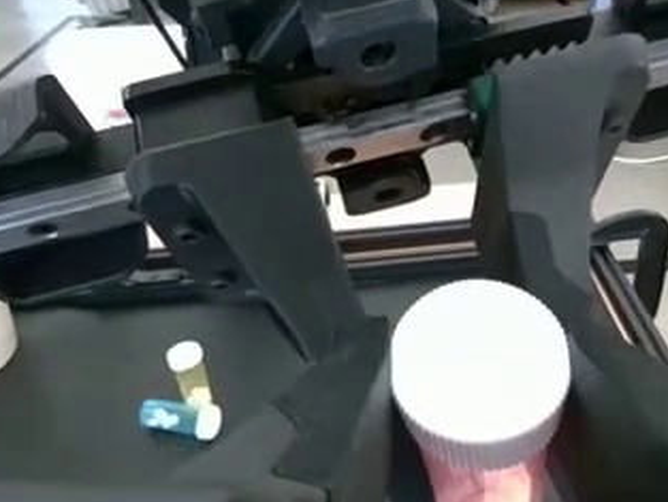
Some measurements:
In camera coordinates, the spot at pixel (449, 101) has a depth of 144 millimeters.
The spot at pixel (231, 210) sits 121 millimeters from the camera.
The picture puts the spot at pixel (154, 419) at a depth of 587 millimeters.
Measured from the camera, the spot at pixel (607, 107) is 124 millimeters away.
As the crow flies, the spot at pixel (231, 210) to the spot at pixel (210, 323) is 587 millimeters.
In camera coordinates, the spot at pixel (210, 323) has a depth of 694 millimeters.
The segment joining the spot at pixel (519, 92) and the spot at pixel (248, 73) has a length of 51 millimeters.
The spot at pixel (248, 73) appears at a camera distance of 131 millimeters.
